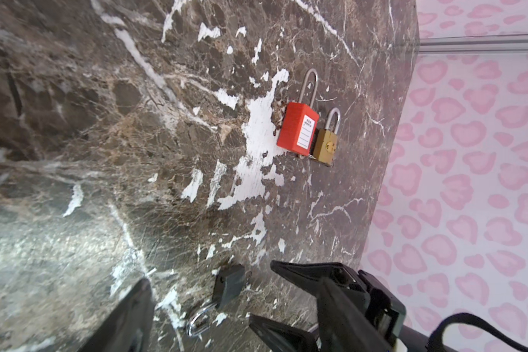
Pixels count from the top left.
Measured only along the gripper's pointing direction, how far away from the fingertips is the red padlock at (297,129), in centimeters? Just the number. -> 17.6
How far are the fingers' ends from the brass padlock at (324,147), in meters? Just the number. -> 0.269
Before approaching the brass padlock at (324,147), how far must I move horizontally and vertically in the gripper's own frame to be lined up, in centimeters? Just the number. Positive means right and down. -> 12.2, 6.3
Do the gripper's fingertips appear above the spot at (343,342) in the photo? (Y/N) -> Y.
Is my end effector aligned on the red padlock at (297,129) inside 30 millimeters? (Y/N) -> N.
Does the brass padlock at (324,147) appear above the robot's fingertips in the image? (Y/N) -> Y.
